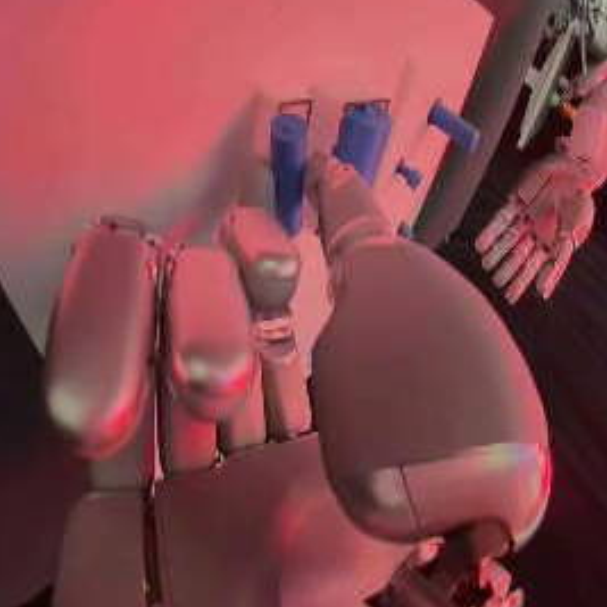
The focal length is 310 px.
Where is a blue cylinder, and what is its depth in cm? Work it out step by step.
Pixel: (364, 126)
Edges: (339, 133), (382, 147)
Size in pixels = √((382 - 339)² + (147 - 133)²) = 45 px
Actual size ≈ 2.3 cm
Distance = focal length · actual size / size in pixels = 310 · 2.3 / 45 = 15.8 cm
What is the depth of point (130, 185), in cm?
10.4
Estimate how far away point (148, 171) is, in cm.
10.8
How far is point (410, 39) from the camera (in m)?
0.18
